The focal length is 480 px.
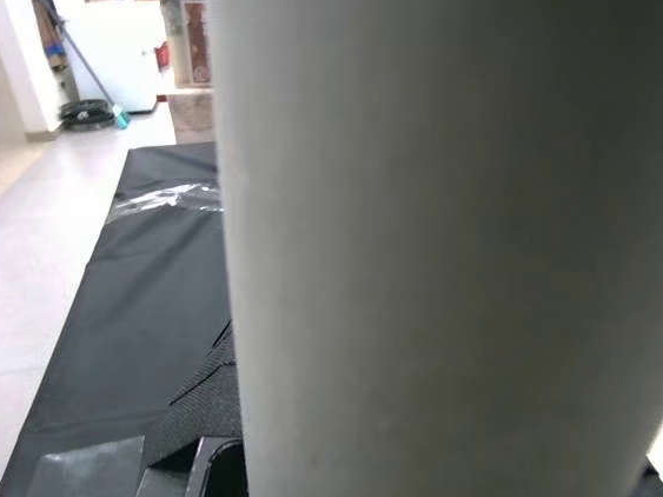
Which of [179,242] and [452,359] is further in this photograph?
[179,242]

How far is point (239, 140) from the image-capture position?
4.8 cm

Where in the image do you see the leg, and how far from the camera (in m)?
[442,253], 0.043 m

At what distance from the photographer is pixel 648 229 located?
0.04 m

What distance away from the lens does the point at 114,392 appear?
31.7 centimetres

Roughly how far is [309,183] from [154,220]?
52.3 centimetres

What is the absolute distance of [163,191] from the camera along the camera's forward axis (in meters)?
0.59

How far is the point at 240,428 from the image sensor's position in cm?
6.5

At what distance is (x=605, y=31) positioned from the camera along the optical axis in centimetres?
3.6

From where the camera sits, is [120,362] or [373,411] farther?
[120,362]

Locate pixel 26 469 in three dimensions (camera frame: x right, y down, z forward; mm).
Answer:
(-172, 125, 269)

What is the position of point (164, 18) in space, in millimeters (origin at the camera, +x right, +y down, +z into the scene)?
(-402, -554, 1144)

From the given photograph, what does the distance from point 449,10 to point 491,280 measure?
0.02 metres

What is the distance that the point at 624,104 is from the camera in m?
0.04

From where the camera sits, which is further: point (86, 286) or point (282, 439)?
point (86, 286)

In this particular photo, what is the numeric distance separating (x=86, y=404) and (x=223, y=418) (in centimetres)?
29.2

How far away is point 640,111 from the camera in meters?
0.04
